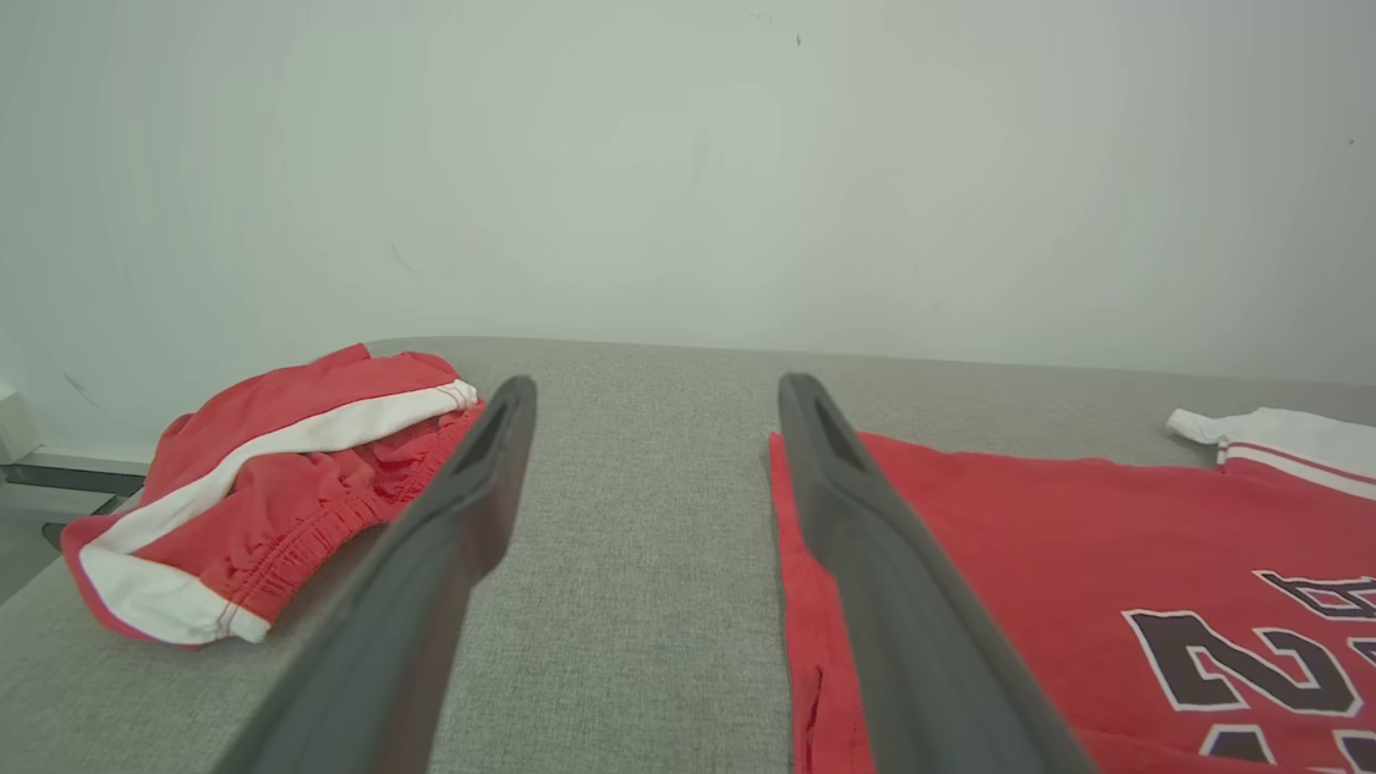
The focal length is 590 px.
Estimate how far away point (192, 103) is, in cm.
57.5
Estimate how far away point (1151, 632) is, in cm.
23.3
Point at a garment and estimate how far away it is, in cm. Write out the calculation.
Pixel: (314, 446)
Endpoints: (110, 627), (412, 353)
Span in the image = √((412 − 110)² + (627 − 353)²) = 408 px
True span ≈ 21.3 cm
Depth = focal length × true span / span in the image = 590 × 21.3 / 408 = 30.8 cm
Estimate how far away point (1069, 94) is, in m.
0.539
